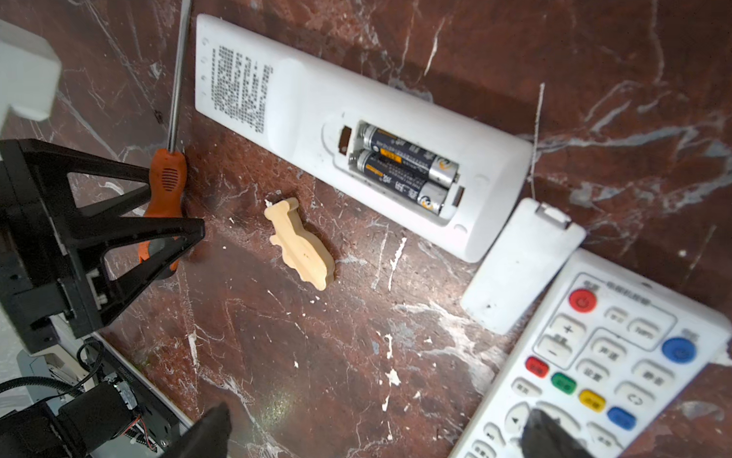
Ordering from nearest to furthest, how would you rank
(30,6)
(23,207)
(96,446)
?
1. (23,207)
2. (30,6)
3. (96,446)

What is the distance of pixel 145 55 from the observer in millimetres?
235

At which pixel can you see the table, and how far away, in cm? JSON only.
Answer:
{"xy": [625, 14], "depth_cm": 10.5}

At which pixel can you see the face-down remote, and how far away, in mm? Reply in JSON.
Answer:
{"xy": [300, 106], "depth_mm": 156}

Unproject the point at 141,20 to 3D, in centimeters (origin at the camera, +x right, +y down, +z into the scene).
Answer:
(-15.1, -13.1, 22.7)

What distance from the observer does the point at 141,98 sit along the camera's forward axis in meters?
0.253

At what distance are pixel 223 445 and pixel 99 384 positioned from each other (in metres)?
0.464

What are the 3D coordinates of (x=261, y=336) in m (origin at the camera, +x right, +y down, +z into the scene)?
(-0.082, 0.079, 0.258)

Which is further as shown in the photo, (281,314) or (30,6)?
(30,6)

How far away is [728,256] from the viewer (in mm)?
107

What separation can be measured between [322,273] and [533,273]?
0.111 m

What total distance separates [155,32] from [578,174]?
0.859ft

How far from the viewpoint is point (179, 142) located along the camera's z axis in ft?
0.800

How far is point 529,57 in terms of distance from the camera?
12.1cm

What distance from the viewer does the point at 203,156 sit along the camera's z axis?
23.4cm

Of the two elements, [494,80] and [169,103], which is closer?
[494,80]

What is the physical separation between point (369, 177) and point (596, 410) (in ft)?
0.409

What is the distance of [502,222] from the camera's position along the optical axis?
13.3 cm

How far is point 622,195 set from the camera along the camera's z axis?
118 millimetres
